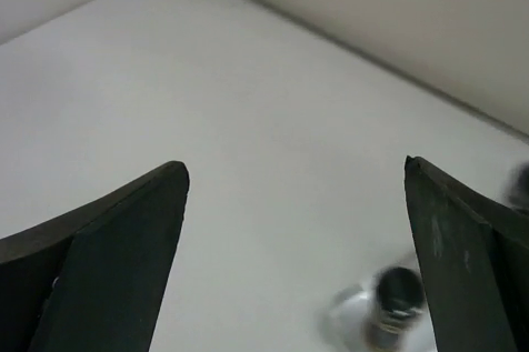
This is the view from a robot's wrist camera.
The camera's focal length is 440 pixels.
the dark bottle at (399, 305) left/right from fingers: 0.069 m right.
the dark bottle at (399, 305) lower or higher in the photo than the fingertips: Lower.
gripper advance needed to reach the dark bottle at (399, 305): 0.014 m.
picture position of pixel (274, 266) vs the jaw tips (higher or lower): Lower.
